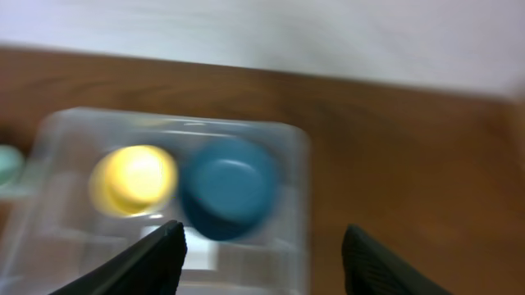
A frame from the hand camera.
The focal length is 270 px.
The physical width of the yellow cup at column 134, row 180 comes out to 15.7 cm.
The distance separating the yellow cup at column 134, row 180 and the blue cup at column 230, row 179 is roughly 16.7 cm.
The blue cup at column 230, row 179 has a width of 16.1 cm.
